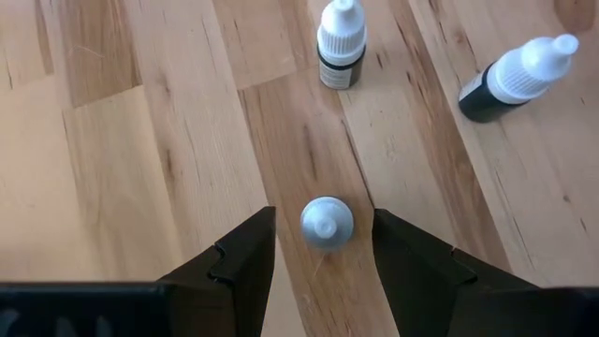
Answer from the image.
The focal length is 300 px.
**Before grasping, in my camera's picture, do I need to go up or down to point straight at the small bottle @ (x=517, y=79)?**
That's a move up.

**Looking at the gripper, is the small bottle @ (x=517, y=79) off to its left or its right?**
Going by the photo, right.

